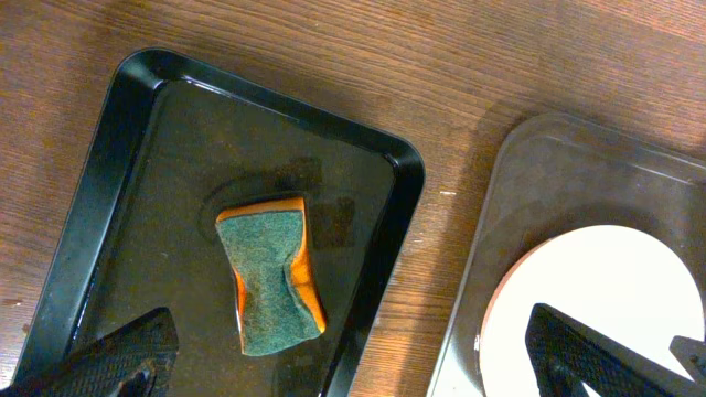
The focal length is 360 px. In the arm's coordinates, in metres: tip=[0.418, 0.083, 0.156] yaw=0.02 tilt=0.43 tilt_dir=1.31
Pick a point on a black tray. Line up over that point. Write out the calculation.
Black tray: pixel (210, 143)
Where the gripper would land: (323, 235)
Gap right in the picture ≈ -0.077 m
Gap up in the picture ≈ 0.064 m
Picture right, in the arm's axes = (cos(yaw), sin(yaw)) = (cos(0.02), sin(0.02)) = (1.000, 0.020)
Picture up, in the arm's axes = (-sin(yaw), cos(yaw)) = (-0.020, 1.000)
Move = gap right * picture right + gap up * picture up = -0.077 * (1.000, 0.020) + 0.064 * (-0.020, 1.000) = (-0.078, 0.062) m
Goal = tip + move = (0.418, 0.083) + (-0.078, 0.062) = (0.340, 0.145) m
Length of the move = sqrt((-0.078)^2 + 0.062^2) = 0.100 m
Lined up already (within 0.02 m)? 0.100 >= 0.02, so no
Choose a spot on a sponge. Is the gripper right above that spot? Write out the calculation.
Sponge: pixel (260, 229)
Where the gripper would land: (323, 235)
Gap right in the picture ≈ -0.040 m
Gap up in the picture ≈ 0.009 m
Picture right, in the arm's axes = (cos(yaw), sin(yaw)) = (cos(0.02), sin(0.02)) = (1.000, 0.020)
Picture up, in the arm's axes = (-sin(yaw), cos(yaw)) = (-0.020, 1.000)
Move = gap right * picture right + gap up * picture up = -0.040 * (1.000, 0.020) + 0.009 * (-0.020, 1.000) = (-0.040, 0.008) m
Goal = tip + move = (0.418, 0.083) + (-0.040, 0.008) = (0.378, 0.091) m
Length of the move = sqrt((-0.040)^2 + 0.008^2) = 0.041 m
Lined up (within 0.02 m)? 0.041 >= 0.02, so no
